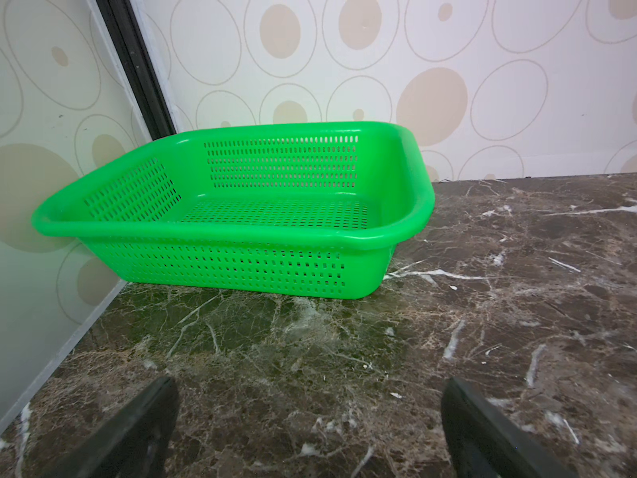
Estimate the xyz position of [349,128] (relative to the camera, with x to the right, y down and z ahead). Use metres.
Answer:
(0.043, -0.144, 0.377)

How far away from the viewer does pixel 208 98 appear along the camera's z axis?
16.94 inches

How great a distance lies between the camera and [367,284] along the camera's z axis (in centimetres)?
23.8

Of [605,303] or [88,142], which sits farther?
[88,142]

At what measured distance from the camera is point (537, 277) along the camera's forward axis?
270 millimetres

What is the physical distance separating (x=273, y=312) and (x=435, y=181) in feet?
1.229

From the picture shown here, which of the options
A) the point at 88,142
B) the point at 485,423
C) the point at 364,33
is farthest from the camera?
the point at 364,33

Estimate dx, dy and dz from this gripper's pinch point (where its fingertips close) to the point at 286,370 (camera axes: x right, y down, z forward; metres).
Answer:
(-0.022, 0.047, 0.118)

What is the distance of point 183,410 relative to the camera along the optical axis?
0.636ft

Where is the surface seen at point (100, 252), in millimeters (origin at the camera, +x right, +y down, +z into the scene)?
(-214, 12, 255)

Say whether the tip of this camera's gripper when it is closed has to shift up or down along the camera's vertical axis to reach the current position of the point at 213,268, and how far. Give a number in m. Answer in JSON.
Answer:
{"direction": "up", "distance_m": 0.026}

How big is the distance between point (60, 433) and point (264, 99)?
42.8 centimetres

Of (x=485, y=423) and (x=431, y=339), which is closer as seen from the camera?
(x=485, y=423)

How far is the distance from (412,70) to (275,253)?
0.348 metres

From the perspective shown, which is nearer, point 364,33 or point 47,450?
point 47,450

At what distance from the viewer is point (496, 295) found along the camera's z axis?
0.256 meters

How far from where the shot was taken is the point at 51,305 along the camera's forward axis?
0.925ft

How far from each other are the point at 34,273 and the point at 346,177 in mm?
383

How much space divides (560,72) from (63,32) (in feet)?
2.126

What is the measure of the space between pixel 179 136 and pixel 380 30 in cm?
32.7

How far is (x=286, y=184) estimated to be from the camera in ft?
1.393

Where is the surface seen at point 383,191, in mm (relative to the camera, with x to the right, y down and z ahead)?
(88, -60, 368)

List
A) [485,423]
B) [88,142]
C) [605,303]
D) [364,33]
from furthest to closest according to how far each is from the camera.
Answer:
[364,33], [88,142], [605,303], [485,423]

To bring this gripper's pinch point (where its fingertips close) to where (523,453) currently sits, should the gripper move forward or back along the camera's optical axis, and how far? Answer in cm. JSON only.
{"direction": "back", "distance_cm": 3.0}

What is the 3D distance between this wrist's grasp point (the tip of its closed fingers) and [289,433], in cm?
11.2

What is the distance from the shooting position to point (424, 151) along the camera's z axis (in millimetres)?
458

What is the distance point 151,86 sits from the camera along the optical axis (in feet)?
1.321
